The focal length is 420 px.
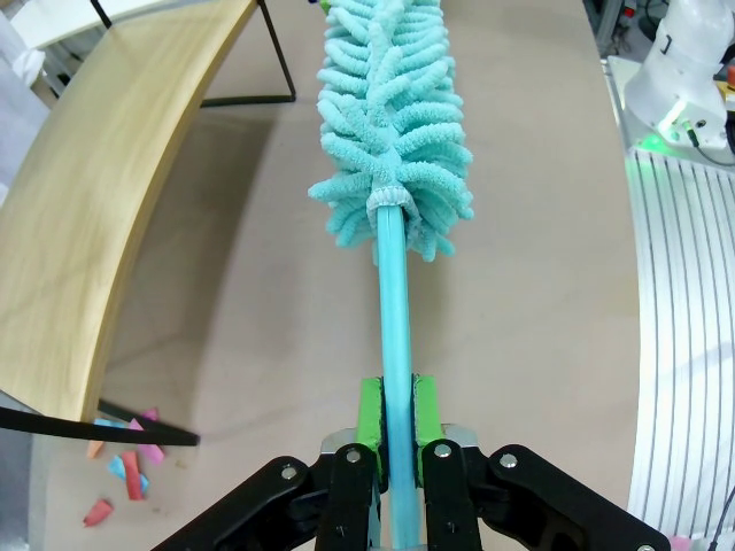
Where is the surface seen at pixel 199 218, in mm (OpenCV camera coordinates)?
(-190, -71, 429)

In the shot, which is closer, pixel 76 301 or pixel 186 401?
pixel 76 301

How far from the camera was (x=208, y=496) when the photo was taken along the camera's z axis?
0.325 meters

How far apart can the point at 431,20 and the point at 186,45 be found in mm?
247

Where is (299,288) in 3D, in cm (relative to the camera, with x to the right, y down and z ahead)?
(-6.8, 0.5, 38.6)

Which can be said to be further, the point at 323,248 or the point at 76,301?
the point at 323,248

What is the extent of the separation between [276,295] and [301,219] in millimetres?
82

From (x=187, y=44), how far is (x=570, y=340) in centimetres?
43.2

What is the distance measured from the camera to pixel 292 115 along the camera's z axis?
1.528 feet

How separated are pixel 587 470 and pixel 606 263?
7.65 inches

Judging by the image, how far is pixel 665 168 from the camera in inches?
21.61

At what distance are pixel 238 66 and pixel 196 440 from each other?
0.486 metres

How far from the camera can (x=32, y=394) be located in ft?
0.680

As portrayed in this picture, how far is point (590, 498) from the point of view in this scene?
7.9cm

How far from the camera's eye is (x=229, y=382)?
0.361 metres

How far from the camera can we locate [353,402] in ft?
1.129

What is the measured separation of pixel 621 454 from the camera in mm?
298

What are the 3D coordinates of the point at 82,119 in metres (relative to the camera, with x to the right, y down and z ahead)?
(-0.261, -0.147, 0.291)

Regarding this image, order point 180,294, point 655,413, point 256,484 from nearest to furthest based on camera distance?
point 256,484, point 180,294, point 655,413

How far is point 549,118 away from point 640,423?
390mm

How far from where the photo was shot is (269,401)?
352mm

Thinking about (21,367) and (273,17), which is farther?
(273,17)

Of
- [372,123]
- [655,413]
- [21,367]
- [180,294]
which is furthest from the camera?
[655,413]
